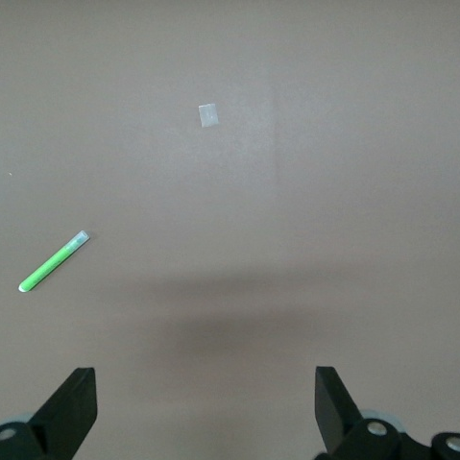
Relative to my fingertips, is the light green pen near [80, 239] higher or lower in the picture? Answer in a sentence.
In the picture, the light green pen near [80, 239] appears higher than the fingertips.
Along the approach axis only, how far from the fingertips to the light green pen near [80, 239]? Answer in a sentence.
The fingertips would come level with the light green pen near [80, 239] after a forward move of 38.7 centimetres.
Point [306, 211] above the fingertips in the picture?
Yes.
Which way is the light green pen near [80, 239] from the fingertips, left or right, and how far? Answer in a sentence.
The left/right displacement of the light green pen near [80, 239] relative to the tool tip is 21.1 centimetres left.
